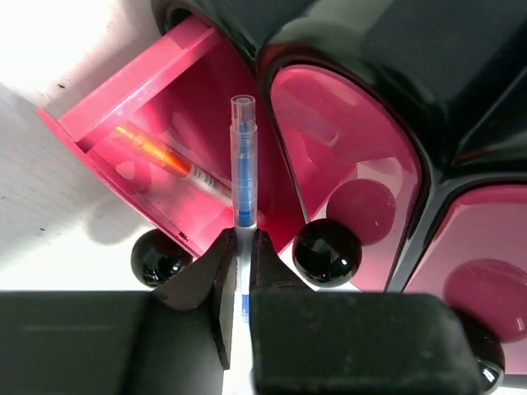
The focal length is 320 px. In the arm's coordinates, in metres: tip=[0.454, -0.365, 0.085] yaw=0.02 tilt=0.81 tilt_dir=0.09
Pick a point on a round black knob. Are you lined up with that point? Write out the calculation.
Round black knob: pixel (326, 248)
Where the gripper would land if lowered straight down: (177, 182)
Error right in the picture ≈ 0.016 m
Error up in the picture ≈ 0.008 m, after correcting for the viewing angle (in raw pixels, the point is below the landing spot)
Picture right, in the arm's axes = (cos(yaw), sin(yaw)) = (cos(0.02), sin(0.02)) = (1.000, 0.020)
Picture up, in the arm's axes = (-sin(yaw), cos(yaw)) = (-0.020, 1.000)
Move = error right × picture right + error up × picture up = 0.016 × (1.000, 0.020) + 0.008 × (-0.020, 1.000) = (0.016, 0.008) m
Goal = tip + move = (0.454, -0.365) + (0.016, 0.008) = (0.470, -0.357) m
Length of the move = √(0.016² + 0.008²) = 0.018 m
Lined up (within 0.02 m)? 0.018 < 0.02, so yes
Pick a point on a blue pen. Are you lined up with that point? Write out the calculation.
Blue pen: pixel (244, 136)
Where the gripper would land if lowered straight down: (177, 182)
Error right in the picture ≈ 0.003 m
Error up in the picture ≈ 0.055 m
Picture right, in the arm's axes = (cos(yaw), sin(yaw)) = (cos(0.02), sin(0.02)) = (1.000, 0.020)
Picture up, in the arm's axes = (-sin(yaw), cos(yaw)) = (-0.020, 1.000)
Move = error right × picture right + error up × picture up = 0.003 × (1.000, 0.020) + 0.055 × (-0.020, 1.000) = (0.002, 0.055) m
Goal = tip + move = (0.454, -0.365) + (0.002, 0.055) = (0.456, -0.310) m
Length of the move = √(0.002² + 0.055²) = 0.055 m
Lined up (within 0.02 m)? 0.055 ≥ 0.02, so no
